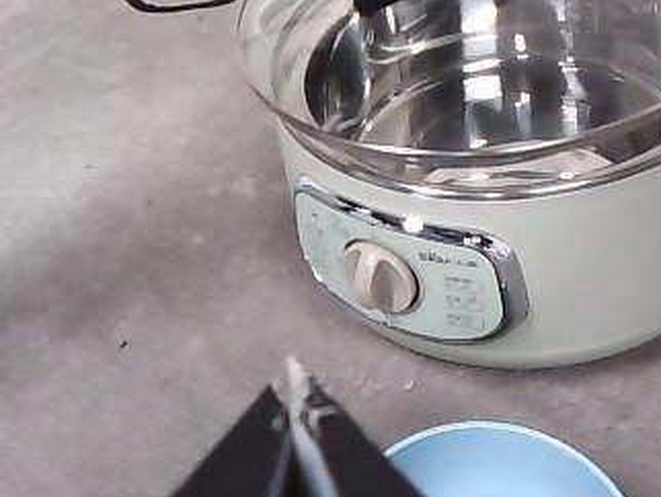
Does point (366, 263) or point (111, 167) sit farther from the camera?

point (111, 167)

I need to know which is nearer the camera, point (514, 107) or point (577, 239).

point (577, 239)

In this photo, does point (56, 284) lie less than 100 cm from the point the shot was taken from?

yes

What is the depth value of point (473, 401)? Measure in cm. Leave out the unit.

47.1

